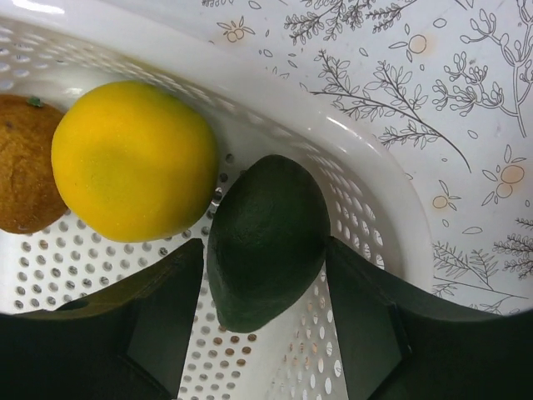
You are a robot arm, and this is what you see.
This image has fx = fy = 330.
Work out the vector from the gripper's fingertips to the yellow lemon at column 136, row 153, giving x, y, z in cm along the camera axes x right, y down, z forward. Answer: -5.1, -3.9, -1.7
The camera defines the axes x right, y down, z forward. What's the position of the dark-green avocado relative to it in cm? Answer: 0.1, 1.2, 13.4
